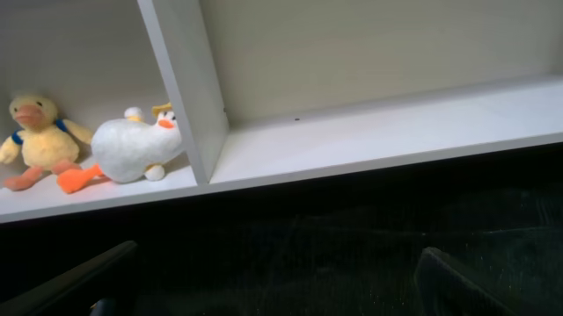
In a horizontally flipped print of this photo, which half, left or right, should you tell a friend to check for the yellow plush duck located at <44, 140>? right
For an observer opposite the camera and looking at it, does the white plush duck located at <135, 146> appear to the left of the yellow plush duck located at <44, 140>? yes
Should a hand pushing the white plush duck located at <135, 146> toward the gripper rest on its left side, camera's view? yes
